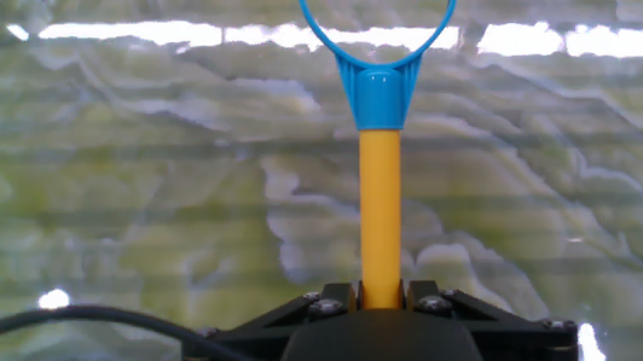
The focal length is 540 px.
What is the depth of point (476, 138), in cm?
35.1
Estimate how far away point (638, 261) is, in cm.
33.3
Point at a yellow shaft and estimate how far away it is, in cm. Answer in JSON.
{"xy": [380, 141], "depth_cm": 15.7}
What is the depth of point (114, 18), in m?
0.364
